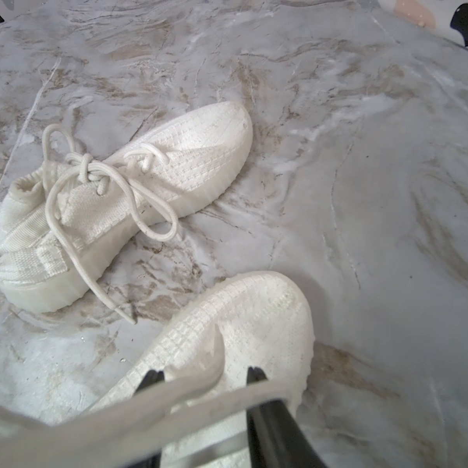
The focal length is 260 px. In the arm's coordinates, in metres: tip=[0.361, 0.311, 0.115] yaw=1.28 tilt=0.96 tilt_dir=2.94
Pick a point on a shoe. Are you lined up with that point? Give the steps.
Shoe: at (46, 239)
Spot straight below the gripper: (218, 382)
Gap right in the picture ≈ -0.108 m
Gap up in the picture ≈ 0.074 m
Picture right, in the arm's axes = (cos(yaw), sin(yaw)) = (cos(1.28), sin(1.28)) = (0.287, 0.958)
Picture up, in the arm's axes = (-sin(yaw), cos(yaw)) = (-0.958, 0.287)
Move = gap right × picture right + gap up × picture up = -0.108 × (0.287, 0.958) + 0.074 × (-0.958, 0.287) = (-0.102, -0.082) m
Goal = tip + move = (0.361, 0.311) + (-0.102, -0.082) = (0.259, 0.229) m
Length of the move = √((-0.102)² + (-0.082)²) = 0.131 m
Lined up (within 0.02 m)? 0.131 ≥ 0.02, so no
